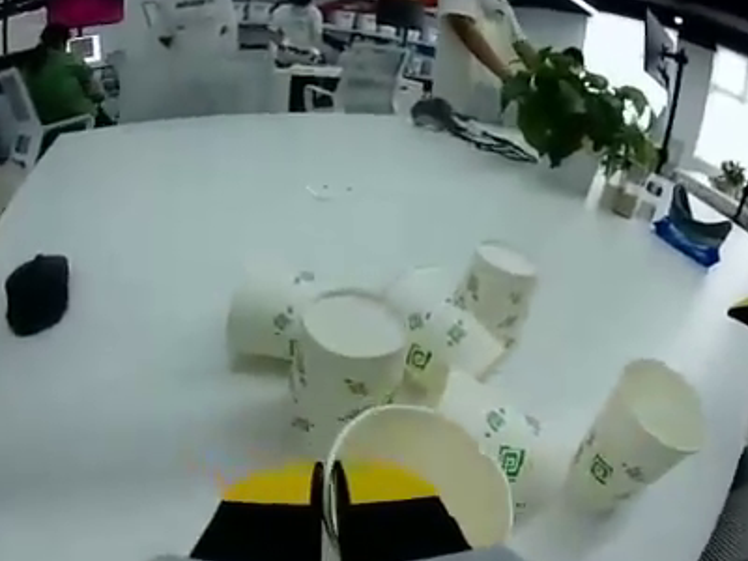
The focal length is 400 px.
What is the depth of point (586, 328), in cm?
33.9
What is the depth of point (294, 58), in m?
3.368
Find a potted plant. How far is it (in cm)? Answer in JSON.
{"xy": [582, 120], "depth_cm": 63.4}
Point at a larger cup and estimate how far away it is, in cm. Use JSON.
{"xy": [348, 348], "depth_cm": 17.7}
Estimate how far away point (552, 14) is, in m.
4.527
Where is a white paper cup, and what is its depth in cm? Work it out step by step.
Pixel: (273, 294)
Edge pixels: (247, 354), (291, 270)
Size in pixels = sqrt((291 - 247)^2 + (354 - 270)^2) = 95 px
Actual size: about 6.3 cm
Distance = focal length * actual size / size in pixels = 400 * 6.3 / 95 = 26.5 cm
